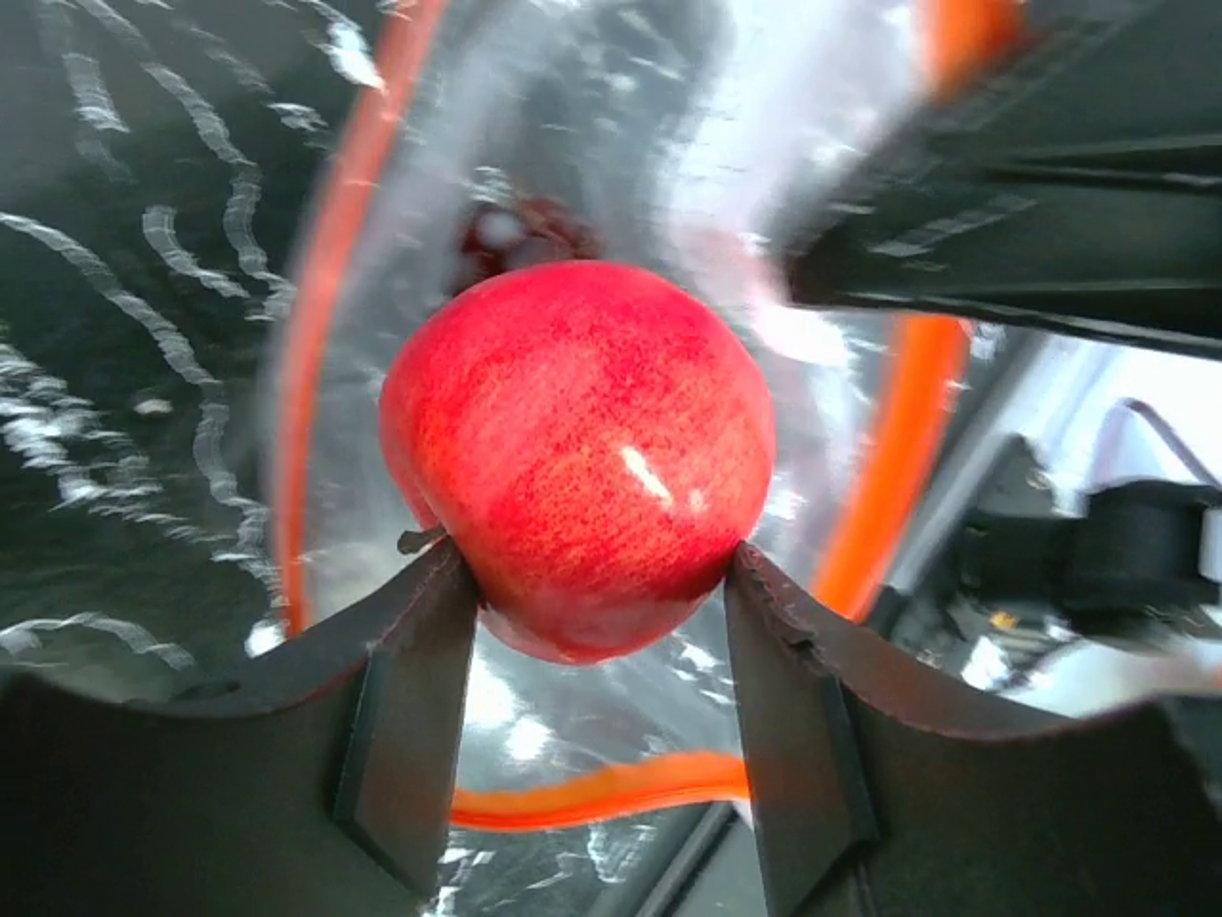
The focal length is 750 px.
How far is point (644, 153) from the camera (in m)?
0.389
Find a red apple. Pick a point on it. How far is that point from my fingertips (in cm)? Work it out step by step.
Where the fingertips would meet: pixel (604, 562), depth ~ 14.9 cm
Red apple: pixel (579, 421), depth ~ 12.3 cm
Ahead = object depth - fingertip depth = 12.3 - 14.9 = -2.6 cm
Right of the fingertips ~ -0.4 cm
Down from the fingertips ~ -2.7 cm
Distance = sqrt(ahead**2 + right**2 + down**2) = sqrt((-2.6)**2 + (-0.4)**2 + (-2.7)**2) = 3.8 cm
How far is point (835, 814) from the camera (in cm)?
7.9
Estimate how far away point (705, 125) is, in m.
0.411
